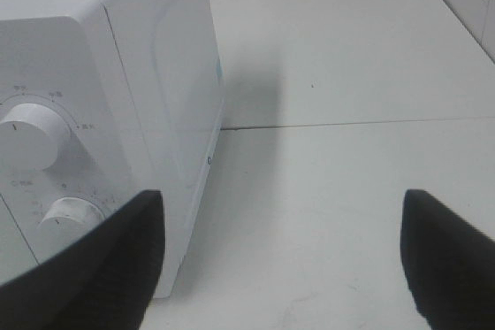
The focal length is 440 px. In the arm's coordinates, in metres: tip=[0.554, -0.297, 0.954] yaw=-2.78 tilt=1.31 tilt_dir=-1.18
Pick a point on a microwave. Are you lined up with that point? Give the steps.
Microwave: at (133, 43)
Spot straight below the gripper: below the image
Error right in the image ≈ -0.099 m
Error up in the image ≈ 0.182 m
Image right, in the arm's axes = (cos(yaw), sin(yaw)) = (cos(-2.78), sin(-2.78)) = (-0.935, -0.354)
Image up, in the arm's axes = (-sin(yaw), cos(yaw)) = (0.354, -0.935)
Move = error right * image right + error up * image up = -0.099 * (-0.935, -0.354) + 0.182 * (0.354, -0.935) = (0.157, -0.135) m
New position = tip + move = (0.554, -0.297) + (0.157, -0.135) = (0.711, -0.432) m
Length of the move = sqrt(0.157^2 + (-0.135)^2) = 0.207 m
Lined up (within 0.02 m)? 0.207 >= 0.02, so no
